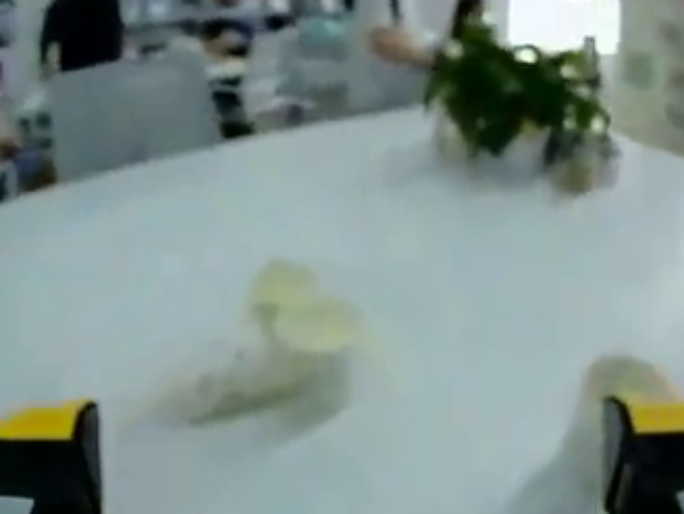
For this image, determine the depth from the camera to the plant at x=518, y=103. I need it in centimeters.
73.8 cm

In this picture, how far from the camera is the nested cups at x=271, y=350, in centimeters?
33.6 cm

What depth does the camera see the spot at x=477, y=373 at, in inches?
15.8 in

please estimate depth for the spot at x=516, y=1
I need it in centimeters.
477.3 cm

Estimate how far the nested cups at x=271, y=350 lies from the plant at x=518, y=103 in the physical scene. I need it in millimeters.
656 mm

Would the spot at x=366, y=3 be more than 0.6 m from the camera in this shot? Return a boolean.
True

